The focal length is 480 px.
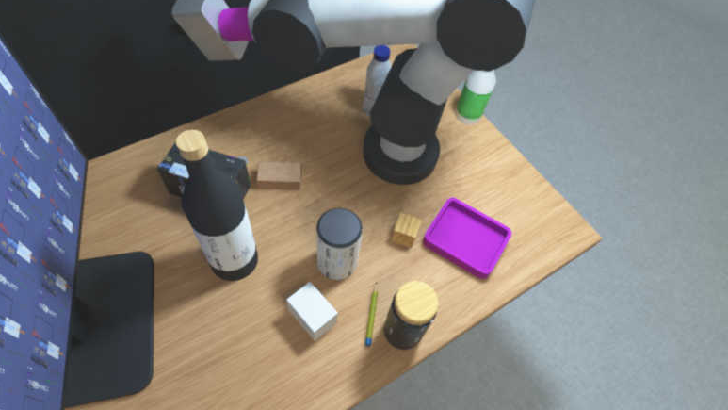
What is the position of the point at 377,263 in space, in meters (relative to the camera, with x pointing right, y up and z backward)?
(0.022, -0.097, -0.788)

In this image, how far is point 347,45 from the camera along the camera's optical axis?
0.713m

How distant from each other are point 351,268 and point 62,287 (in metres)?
0.392

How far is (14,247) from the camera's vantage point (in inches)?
20.46

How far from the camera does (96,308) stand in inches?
27.76

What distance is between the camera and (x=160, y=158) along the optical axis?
0.867 meters

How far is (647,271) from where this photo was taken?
1.693 m

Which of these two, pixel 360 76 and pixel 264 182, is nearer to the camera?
pixel 264 182

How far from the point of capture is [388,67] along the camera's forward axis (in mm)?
868

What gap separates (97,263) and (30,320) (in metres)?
0.221

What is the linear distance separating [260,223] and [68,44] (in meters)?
0.505

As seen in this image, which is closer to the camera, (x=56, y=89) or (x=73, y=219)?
(x=73, y=219)

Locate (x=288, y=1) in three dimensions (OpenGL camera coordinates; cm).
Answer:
(-10.8, 29.0, -68.2)

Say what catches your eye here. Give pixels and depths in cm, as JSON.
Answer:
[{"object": "jar", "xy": [410, 315], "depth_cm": 60.9}, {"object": "pen", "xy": [371, 317], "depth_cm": 72.9}, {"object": "bottle", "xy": [376, 75], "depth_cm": 87.1}, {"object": "tray", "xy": [467, 237], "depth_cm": 82.3}]

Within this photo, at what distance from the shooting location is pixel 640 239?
5.783 feet

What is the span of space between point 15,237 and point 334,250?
0.374 metres

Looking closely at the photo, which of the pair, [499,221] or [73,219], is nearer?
[73,219]

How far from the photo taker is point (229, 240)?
646 mm
